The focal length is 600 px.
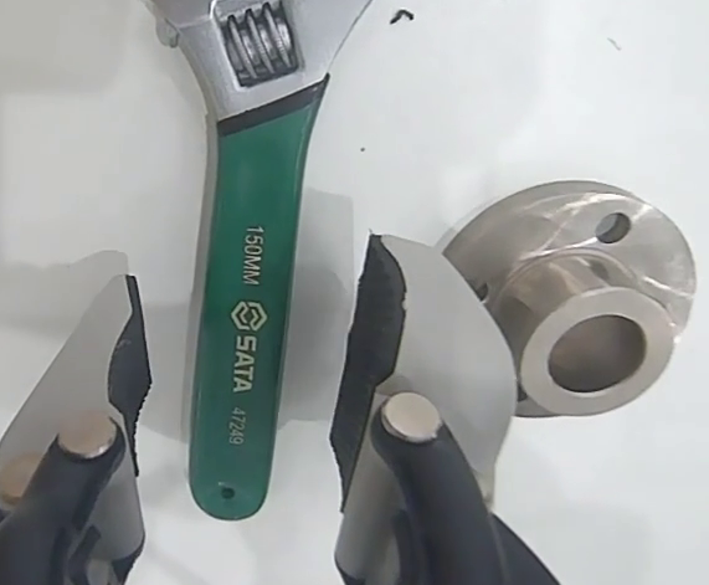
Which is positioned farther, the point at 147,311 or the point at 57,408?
the point at 147,311

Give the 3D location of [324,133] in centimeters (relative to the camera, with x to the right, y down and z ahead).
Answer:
(-0.8, -3.2, 12.1)

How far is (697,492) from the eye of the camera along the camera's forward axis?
18.0 cm

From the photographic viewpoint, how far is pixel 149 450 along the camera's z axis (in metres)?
0.153

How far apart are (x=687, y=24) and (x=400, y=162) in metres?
0.059

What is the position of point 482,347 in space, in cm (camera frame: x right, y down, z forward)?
(2.0, 0.9, 10.3)

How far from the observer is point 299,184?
0.119 m

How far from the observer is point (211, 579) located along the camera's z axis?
178 millimetres

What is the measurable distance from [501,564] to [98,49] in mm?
109

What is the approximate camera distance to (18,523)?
0.224 feet

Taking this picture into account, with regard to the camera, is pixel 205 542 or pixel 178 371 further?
pixel 205 542

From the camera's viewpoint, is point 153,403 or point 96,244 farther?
point 153,403

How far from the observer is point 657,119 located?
0.128m

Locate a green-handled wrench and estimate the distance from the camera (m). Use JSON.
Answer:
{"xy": [260, 66], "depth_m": 0.107}

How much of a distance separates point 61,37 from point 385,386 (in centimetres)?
8.9

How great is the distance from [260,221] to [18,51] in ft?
0.190

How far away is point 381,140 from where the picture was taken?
0.403 feet

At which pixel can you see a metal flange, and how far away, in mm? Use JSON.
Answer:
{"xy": [584, 302], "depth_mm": 119}

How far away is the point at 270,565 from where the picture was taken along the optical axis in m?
0.178
